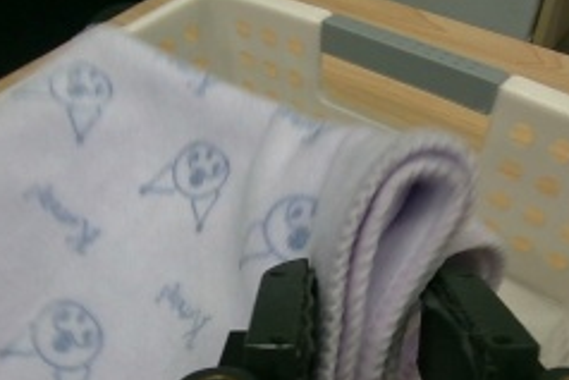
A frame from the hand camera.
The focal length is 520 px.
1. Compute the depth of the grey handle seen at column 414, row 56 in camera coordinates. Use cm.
19.4 centimetres or so.
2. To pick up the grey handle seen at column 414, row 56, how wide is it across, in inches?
0.6 inches
